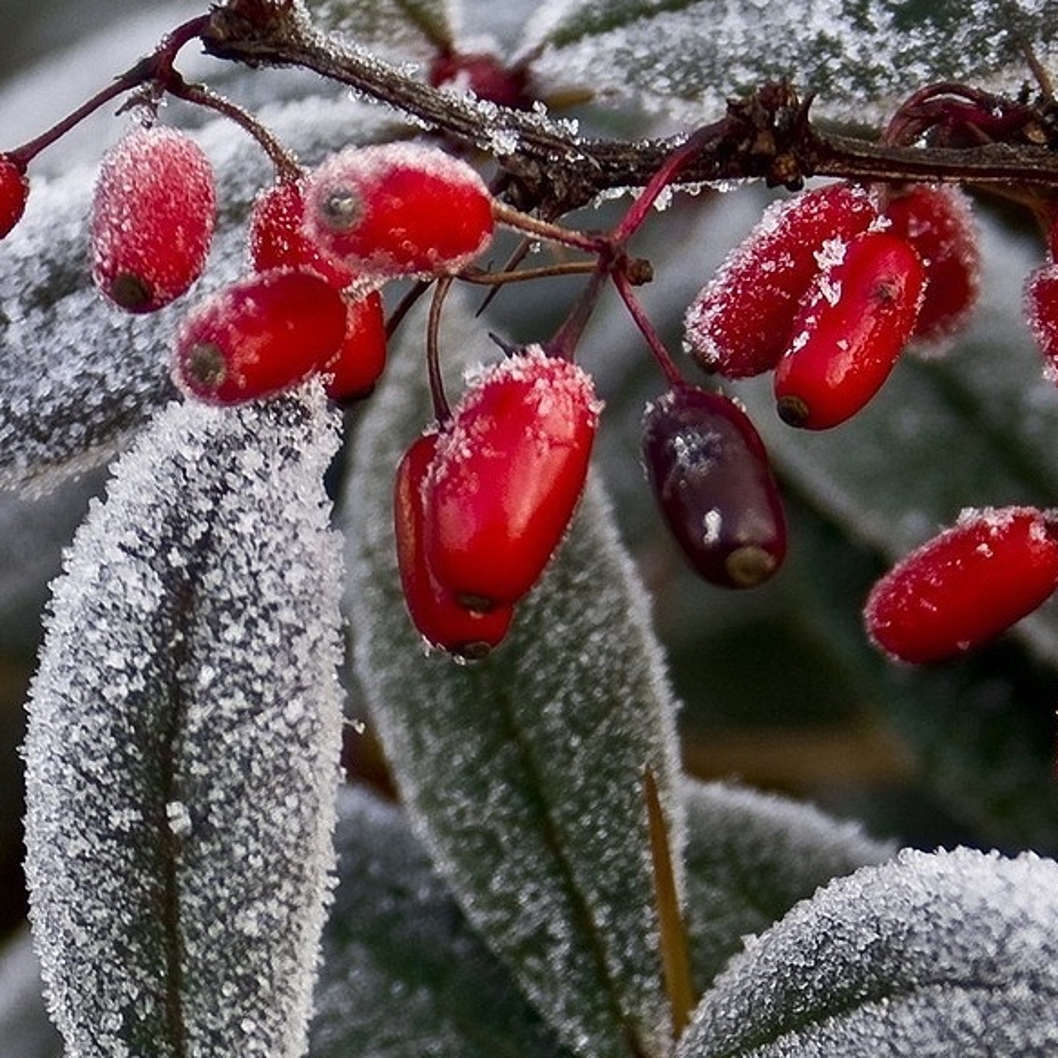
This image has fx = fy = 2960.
Tell me the distance between the point at <913, 609> and the glossy red fruit at <509, 475>. Report lengths in metres. No need to be exact.
0.02 metres.
camera to the glossy red fruit at <509, 475> distance pls
Report lengths in metres. No need to be exact.
0.11 metres.
Estimate the distance that separates the point at <13, 448> and the point at <562, 759>. Report lengths in metres. No need to be exact.
0.03 metres.
Range to the point at <968, 82>, in metres? No need to be exact.
0.12 metres.
So is the point at <562, 759> further from the camera than 0.08 metres, would you say? (Y/N)
Y.
Does the point at <913, 609> fall at a range of less than 0.25 metres from the camera? (Y/N)
Y.
